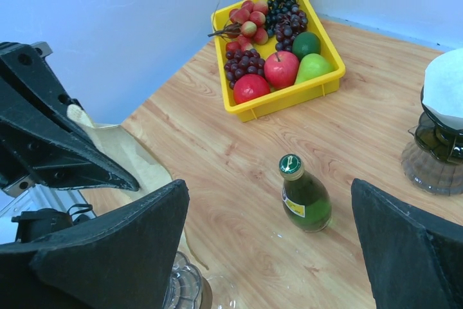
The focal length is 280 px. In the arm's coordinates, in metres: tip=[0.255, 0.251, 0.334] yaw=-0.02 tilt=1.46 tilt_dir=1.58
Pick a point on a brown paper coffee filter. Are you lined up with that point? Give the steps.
Brown paper coffee filter: at (114, 141)
Spot straight below the gripper: (319, 278)
Gap right in the image ≈ -0.076 m
Gap up in the image ≈ 0.023 m
Image right, in the arm's axes = (cos(yaw), sin(yaw)) = (cos(-0.02), sin(-0.02)) = (1.000, -0.020)
Image up, in the arm's axes = (-sin(yaw), cos(yaw)) = (0.020, 1.000)
Move = gap right · image right + gap up · image up = -0.076 · (1.000, -0.020) + 0.023 · (0.020, 1.000) = (-0.076, 0.025) m
Goal = tip + move = (0.255, 0.251) + (-0.076, 0.025) = (0.179, 0.276) m
Length of the move = √((-0.076)² + 0.025²) = 0.080 m
Lined up (within 0.02 m)? 0.080 ≥ 0.02, so no
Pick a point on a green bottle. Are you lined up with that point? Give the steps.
Green bottle: at (305, 196)
Spot straight below the gripper: (319, 278)
Gap right in the image ≈ 0.003 m
Gap up in the image ≈ 0.076 m
Image right, in the arm's axes = (cos(yaw), sin(yaw)) = (cos(-0.02), sin(-0.02)) = (1.000, -0.020)
Image up, in the arm's axes = (-sin(yaw), cos(yaw)) = (0.020, 1.000)
Move = gap right · image right + gap up · image up = 0.003 · (1.000, -0.020) + 0.076 · (0.020, 1.000) = (0.005, 0.076) m
Goal = tip + move = (0.255, 0.251) + (0.005, 0.076) = (0.260, 0.327) m
Length of the move = √(0.005² + 0.076²) = 0.076 m
Lined up (within 0.02 m)? 0.076 ≥ 0.02, so no
